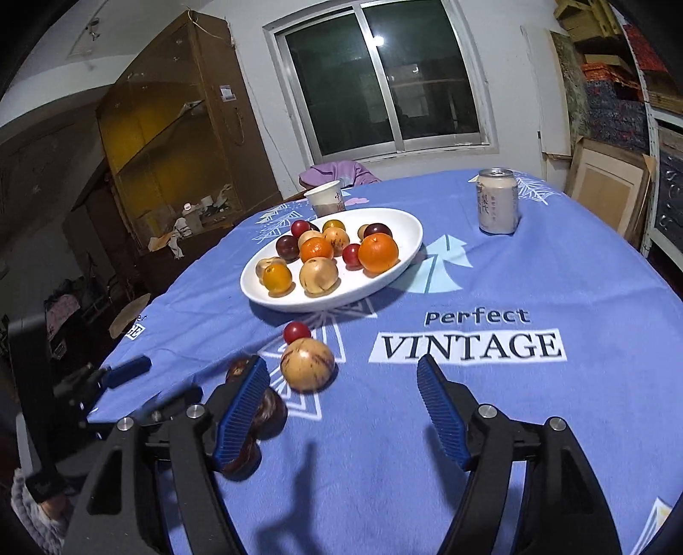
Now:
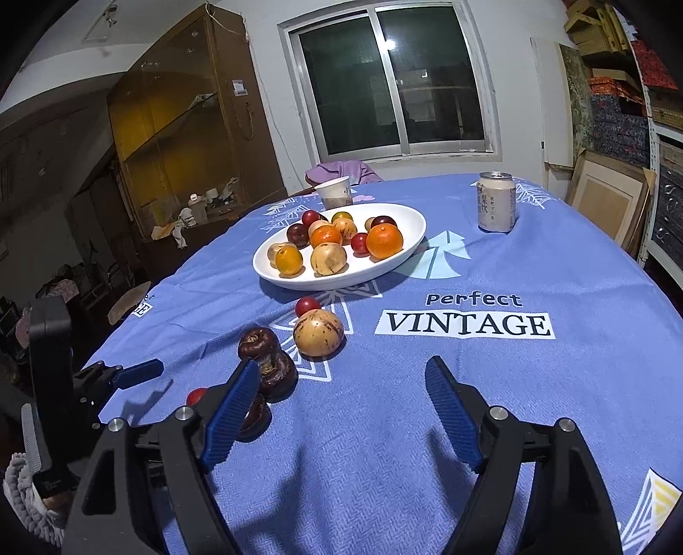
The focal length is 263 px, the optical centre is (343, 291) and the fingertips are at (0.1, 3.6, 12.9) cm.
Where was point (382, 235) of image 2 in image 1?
[375, 247]
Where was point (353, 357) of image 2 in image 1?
[346, 389]
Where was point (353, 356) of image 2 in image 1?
[346, 388]
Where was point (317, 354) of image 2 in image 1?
[307, 387]
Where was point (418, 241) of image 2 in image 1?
[415, 249]
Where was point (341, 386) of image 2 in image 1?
[332, 425]
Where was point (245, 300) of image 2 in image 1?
[235, 322]
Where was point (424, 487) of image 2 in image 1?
[418, 535]
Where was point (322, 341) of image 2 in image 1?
[311, 376]
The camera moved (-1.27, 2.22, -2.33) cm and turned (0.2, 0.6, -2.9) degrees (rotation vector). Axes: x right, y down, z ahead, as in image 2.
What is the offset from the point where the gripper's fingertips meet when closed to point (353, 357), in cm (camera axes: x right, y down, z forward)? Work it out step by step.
Match in image 1: (346, 389)
Lens distortion: too large to triangulate
Depth by eye ≈ 22.0 cm
Right of the camera = (x - centre x) × depth / focal length = (353 - 343) × 22.0 / 263 = 0.8 cm
Down from the camera = (y - centre y) × depth / focal length = (357 - 291) × 22.0 / 263 = 5.5 cm
Offset = (right, down, depth) - fingertips = (0.8, 5.5, 22.0) - (0.1, 3.6, 12.9) = (0.7, 1.9, 9.1) cm
Would closing now pinch that exact spot? no
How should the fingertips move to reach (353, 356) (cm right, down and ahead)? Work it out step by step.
Match in image 1: (346, 388)
Lens distortion: too large to triangulate
Depth by eye ≈ 22.0 cm
Right of the camera = (x - centre x) × depth / focal length = (353 - 343) × 22.0 / 263 = 0.8 cm
Down from the camera = (y - centre y) × depth / focal length = (356 - 291) × 22.0 / 263 = 5.4 cm
Offset = (right, down, depth) - fingertips = (0.8, 5.4, 22.0) - (0.1, 3.6, 12.9) = (0.7, 1.8, 9.1) cm
Would closing now pinch that exact spot? no
